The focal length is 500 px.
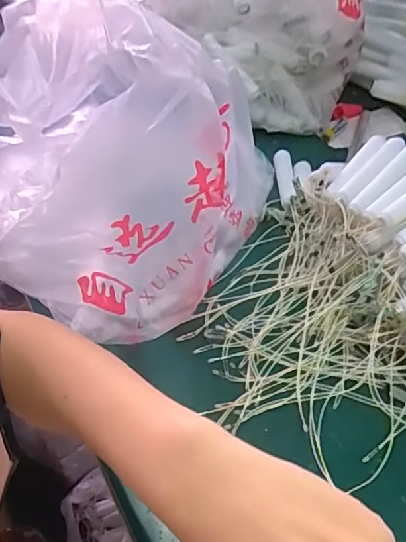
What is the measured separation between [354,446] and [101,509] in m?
0.757

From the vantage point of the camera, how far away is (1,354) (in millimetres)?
289

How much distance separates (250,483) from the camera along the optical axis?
0.615 feet

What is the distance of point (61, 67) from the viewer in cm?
39.6

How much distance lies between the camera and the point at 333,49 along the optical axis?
0.661 m

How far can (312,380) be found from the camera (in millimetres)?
418

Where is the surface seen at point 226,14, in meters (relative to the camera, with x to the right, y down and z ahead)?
(0.025, -0.285, 0.657)

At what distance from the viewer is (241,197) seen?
0.554 m

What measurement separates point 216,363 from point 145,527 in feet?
0.487

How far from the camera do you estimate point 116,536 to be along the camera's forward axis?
0.710 meters

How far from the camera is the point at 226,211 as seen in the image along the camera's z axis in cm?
49.4

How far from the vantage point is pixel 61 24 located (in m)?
0.390

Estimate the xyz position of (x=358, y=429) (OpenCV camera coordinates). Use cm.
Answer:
(12.5, 13.1, 39.4)

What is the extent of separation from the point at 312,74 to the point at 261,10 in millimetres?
95

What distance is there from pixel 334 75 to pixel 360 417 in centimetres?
48.2

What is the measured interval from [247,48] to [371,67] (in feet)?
0.762

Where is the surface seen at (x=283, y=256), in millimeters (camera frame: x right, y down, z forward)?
(79, -7, 517)
